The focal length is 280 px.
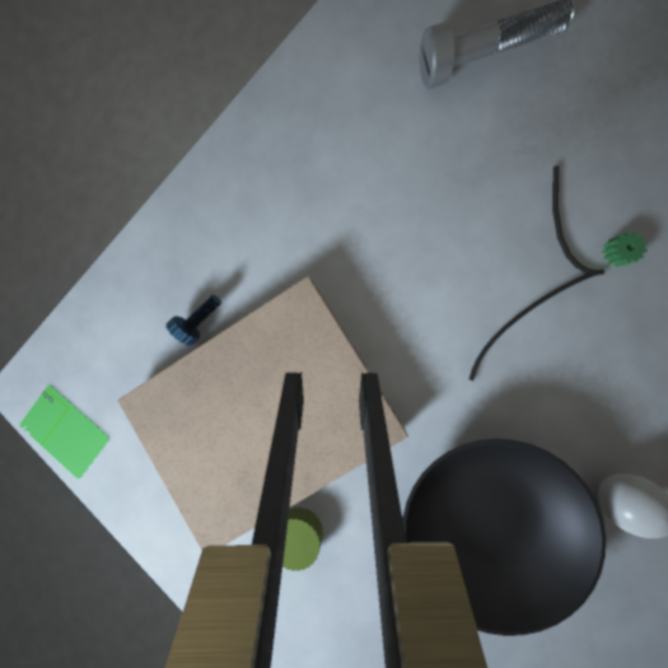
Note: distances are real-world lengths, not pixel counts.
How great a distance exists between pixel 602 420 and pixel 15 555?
2.279 metres

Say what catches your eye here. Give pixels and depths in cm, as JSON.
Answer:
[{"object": "box", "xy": [236, 406], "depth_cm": 24.2}, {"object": "ball", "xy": [638, 505], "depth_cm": 19.4}, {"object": "bolt", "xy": [188, 327], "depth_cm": 25.9}, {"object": "gear", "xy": [625, 248], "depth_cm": 22.5}, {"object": "card", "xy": [64, 431], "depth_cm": 28.7}, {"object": "cap", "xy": [302, 540], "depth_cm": 23.9}]

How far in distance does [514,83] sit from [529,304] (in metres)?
0.197

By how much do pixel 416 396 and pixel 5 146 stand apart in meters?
2.257

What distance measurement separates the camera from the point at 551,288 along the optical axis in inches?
9.51

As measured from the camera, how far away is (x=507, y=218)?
0.813 feet

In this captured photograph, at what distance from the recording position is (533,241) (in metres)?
0.245

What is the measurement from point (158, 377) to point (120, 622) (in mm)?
1831

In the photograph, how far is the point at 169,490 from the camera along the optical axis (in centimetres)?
24.6

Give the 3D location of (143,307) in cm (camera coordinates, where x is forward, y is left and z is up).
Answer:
(28.3, 18.8, 2.6)

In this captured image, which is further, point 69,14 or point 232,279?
point 69,14

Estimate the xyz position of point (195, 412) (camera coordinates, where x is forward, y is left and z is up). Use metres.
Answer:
(0.246, 0.120, -0.068)

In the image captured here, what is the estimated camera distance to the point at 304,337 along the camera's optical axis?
9.36 inches

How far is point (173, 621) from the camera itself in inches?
49.18

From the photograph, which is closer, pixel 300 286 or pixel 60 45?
pixel 300 286

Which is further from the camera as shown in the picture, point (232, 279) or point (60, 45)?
point (60, 45)

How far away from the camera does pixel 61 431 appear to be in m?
0.287

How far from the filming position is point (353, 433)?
23.0 cm
